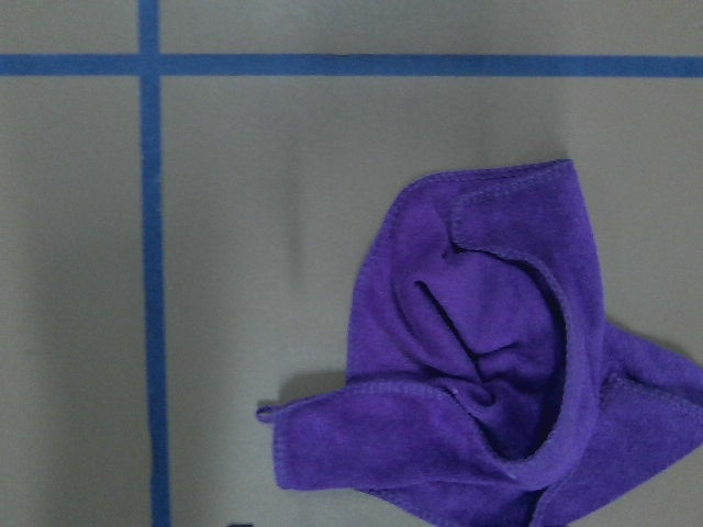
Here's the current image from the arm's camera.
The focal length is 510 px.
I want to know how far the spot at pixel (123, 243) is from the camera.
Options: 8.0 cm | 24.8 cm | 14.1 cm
24.8 cm
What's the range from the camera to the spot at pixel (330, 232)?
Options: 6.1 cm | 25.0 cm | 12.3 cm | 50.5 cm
25.0 cm
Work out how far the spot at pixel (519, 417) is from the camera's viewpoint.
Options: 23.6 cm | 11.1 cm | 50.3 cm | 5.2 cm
23.6 cm
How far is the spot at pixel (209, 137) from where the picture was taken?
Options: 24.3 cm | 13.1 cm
24.3 cm
